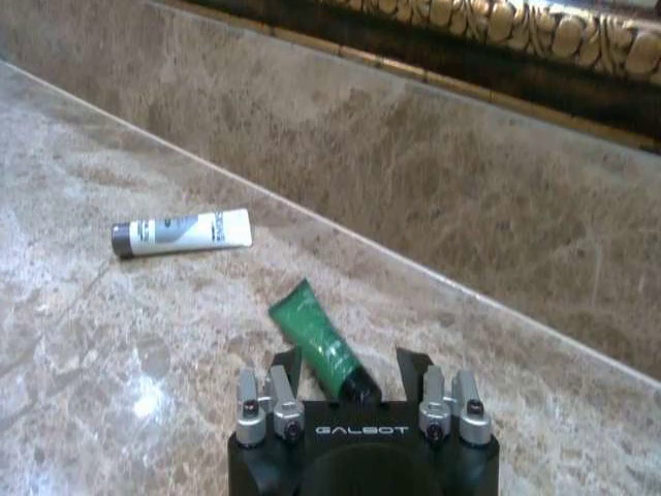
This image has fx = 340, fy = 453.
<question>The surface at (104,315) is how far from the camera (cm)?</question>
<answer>Close to 23.8 centimeters.</answer>
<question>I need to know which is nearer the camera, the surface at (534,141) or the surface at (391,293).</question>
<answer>The surface at (534,141), it seems.</answer>
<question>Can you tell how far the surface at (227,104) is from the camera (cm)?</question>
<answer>Depth: 34.5 centimeters.</answer>
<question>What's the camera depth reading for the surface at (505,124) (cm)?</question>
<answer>23.4 centimeters or so.</answer>
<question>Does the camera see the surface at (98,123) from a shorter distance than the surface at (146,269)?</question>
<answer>No.</answer>
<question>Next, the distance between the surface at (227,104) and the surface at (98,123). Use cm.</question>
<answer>Around 20.8 centimeters, point to point.</answer>
